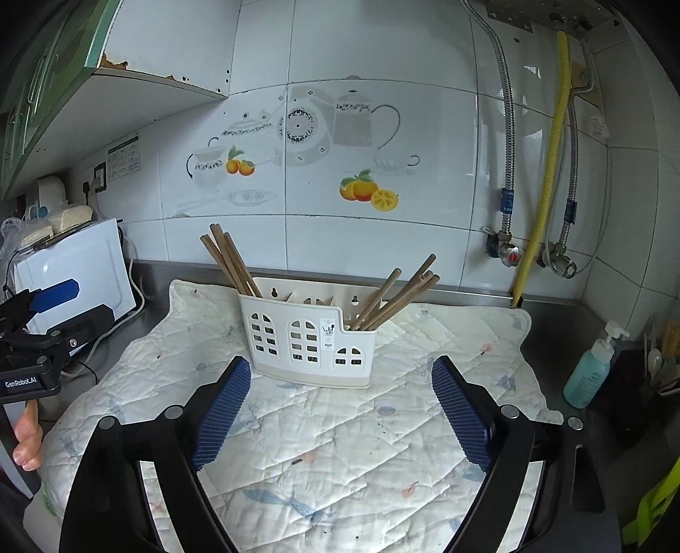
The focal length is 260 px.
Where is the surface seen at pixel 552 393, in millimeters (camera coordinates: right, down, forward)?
(389, 190, 330)

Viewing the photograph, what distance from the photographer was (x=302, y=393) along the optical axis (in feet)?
1.196

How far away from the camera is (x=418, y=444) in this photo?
0.916 ft

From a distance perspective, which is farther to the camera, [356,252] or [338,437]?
[356,252]

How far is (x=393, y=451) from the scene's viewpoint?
27.4cm

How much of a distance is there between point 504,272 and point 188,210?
661 mm

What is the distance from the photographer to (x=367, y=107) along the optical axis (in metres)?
0.354

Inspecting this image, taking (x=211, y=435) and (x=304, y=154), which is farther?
(x=304, y=154)

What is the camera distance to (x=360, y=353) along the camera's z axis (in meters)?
0.351

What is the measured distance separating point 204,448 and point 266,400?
0.311 metres

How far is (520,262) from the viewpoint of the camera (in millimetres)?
407

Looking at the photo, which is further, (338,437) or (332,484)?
(338,437)

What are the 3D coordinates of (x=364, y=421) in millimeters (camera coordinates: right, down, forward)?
(34, 177, 319)

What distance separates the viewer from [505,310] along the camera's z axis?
415 mm

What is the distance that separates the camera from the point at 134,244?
0.557m

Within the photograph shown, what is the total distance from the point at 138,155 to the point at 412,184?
64.3 centimetres

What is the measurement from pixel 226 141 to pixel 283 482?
554 millimetres
